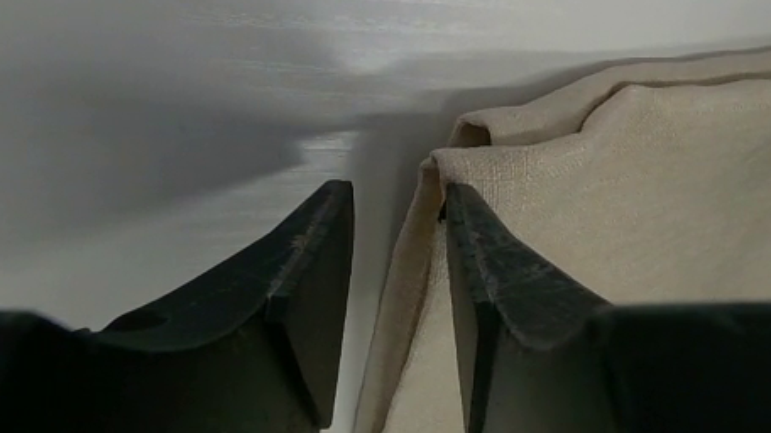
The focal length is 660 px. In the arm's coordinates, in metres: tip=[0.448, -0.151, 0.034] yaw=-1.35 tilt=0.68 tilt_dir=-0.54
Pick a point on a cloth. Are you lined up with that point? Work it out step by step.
Cloth: pixel (710, 178)
Where the gripper would land if lowered straight down: (360, 157)
Offset right in the picture: about 0.130 m
Offset up in the picture: about -0.038 m
Picture right, in the arm's axes = (cos(yaw), sin(yaw)) = (cos(-1.35), sin(-1.35)) = (0.219, -0.976)
Picture up, in the arm's axes = (-sin(yaw), cos(yaw)) = (0.976, 0.219)
Move = offset right * picture right + offset up * picture up = 0.130 * (0.219, -0.976) + (-0.038) * (0.976, 0.219) = (-0.009, -0.135) m
Goal = tip + move = (0.448, -0.151) + (-0.009, -0.135) = (0.439, -0.286) m
Distance to move = sqrt((-0.009)^2 + (-0.135)^2) = 0.135 m
Lined up (within 0.02 m)? 0.135 >= 0.02, so no
